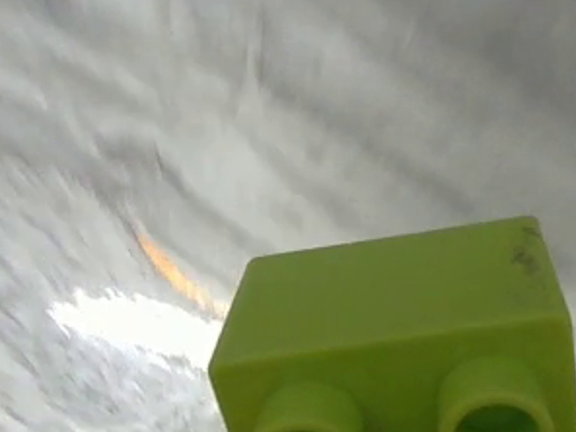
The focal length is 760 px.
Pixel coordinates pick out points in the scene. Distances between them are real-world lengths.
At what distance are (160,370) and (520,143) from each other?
7.8 centimetres

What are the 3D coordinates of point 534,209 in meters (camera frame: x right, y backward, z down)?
(0.042, -0.125, -0.001)

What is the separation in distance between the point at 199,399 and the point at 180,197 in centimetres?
3.8

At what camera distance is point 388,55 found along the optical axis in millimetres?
125

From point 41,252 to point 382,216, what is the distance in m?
0.062

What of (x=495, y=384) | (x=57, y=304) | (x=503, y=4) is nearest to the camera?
(x=495, y=384)

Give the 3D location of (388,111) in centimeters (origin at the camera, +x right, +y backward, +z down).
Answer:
(1.7, -12.7, -1.8)

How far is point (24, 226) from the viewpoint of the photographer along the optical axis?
14.6cm

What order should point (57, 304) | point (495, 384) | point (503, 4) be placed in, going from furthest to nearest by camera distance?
point (57, 304)
point (503, 4)
point (495, 384)

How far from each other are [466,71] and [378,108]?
1.6 centimetres

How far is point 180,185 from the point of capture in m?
0.138

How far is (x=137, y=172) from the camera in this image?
139mm

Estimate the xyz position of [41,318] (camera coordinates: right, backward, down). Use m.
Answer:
(-0.044, -0.150, 0.019)

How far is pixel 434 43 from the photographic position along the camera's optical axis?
0.123 metres

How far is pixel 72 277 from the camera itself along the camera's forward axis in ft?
0.481

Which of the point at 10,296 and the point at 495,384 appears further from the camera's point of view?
the point at 10,296

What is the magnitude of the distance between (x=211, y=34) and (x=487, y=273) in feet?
0.247

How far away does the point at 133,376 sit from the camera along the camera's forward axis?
0.488ft

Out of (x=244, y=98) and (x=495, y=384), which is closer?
(x=495, y=384)

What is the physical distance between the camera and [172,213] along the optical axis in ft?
0.458

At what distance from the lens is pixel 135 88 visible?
0.136m
